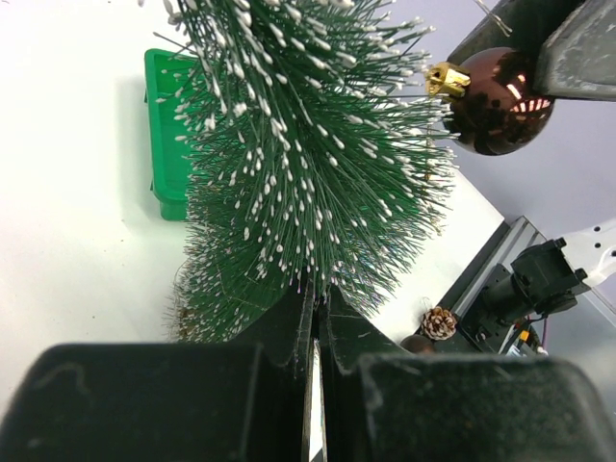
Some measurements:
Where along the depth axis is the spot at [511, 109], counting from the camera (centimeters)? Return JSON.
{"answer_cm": 11.8}
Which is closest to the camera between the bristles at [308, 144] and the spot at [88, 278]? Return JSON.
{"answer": "bristles at [308, 144]"}
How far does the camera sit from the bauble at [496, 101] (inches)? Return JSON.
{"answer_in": 4.7}
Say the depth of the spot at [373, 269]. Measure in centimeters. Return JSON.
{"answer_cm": 14.7}
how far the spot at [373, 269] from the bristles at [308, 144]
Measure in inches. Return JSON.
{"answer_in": 2.2}
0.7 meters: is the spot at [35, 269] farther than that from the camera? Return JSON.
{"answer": false}
